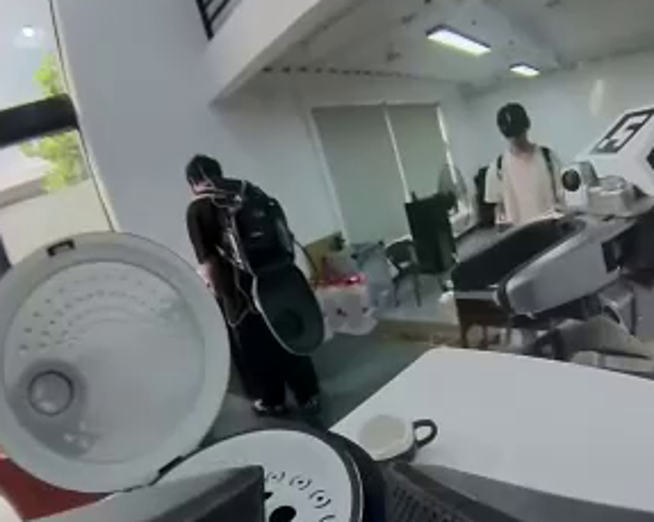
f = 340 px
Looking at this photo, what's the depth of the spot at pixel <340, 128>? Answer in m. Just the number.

4.28

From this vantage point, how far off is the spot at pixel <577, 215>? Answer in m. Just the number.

0.23

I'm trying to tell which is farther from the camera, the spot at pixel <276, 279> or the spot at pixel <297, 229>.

spot at pixel <297, 229>

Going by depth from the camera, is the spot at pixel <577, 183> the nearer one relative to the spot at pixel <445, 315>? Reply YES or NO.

YES

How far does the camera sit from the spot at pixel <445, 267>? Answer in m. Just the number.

4.48

